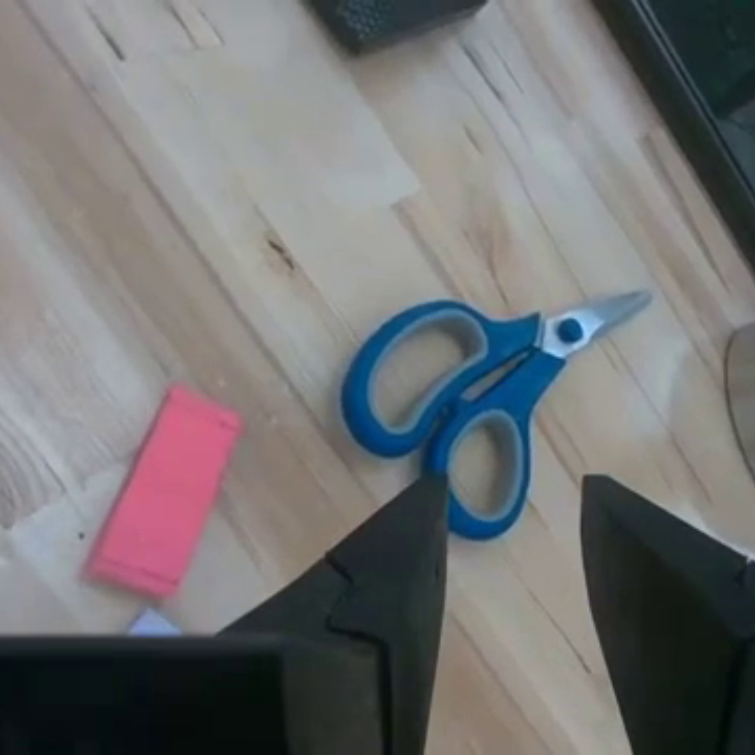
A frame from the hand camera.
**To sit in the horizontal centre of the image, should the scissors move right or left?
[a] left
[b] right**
a

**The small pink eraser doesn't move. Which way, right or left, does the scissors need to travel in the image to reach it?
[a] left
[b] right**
a

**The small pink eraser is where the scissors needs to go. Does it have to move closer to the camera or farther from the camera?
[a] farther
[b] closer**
b

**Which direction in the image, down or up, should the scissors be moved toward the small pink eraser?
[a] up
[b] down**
b

